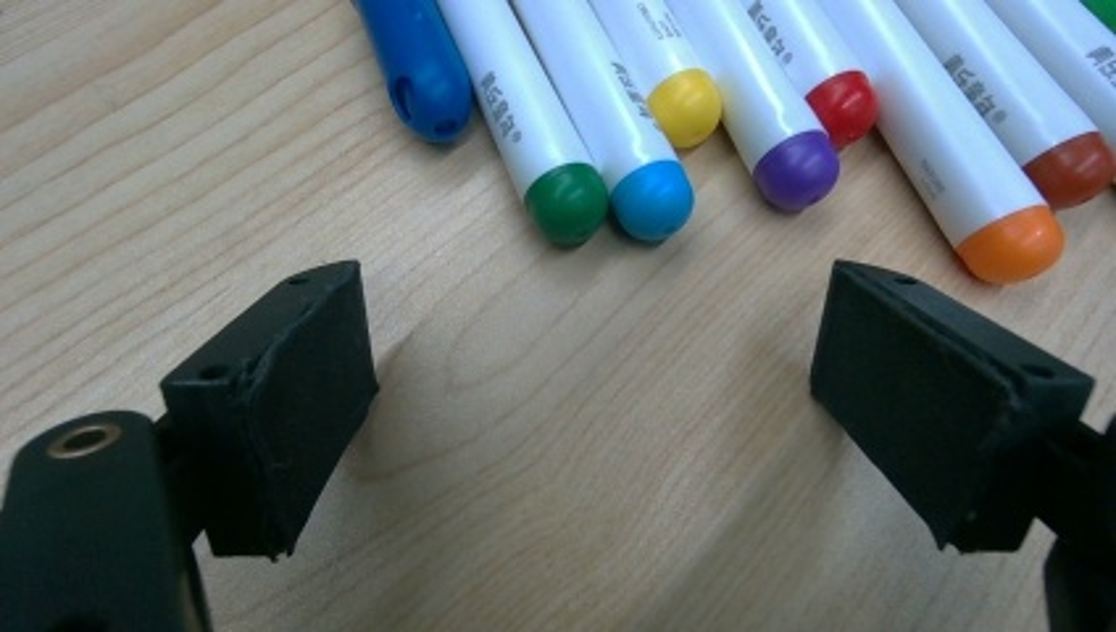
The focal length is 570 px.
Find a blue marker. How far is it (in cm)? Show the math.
Pixel: (409, 32)
Edges: (385, 77), (456, 50)
Apparent size = √((456 − 385)² + (77 − 50)²) = 76 px
Real size ≈ 1.5 cm
Distance = focal length × real size / apparent size = 570 × 1.5 / 76 = 11.2 cm
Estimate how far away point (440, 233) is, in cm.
11.3
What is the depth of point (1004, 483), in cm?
6.4
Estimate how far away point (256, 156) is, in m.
0.12
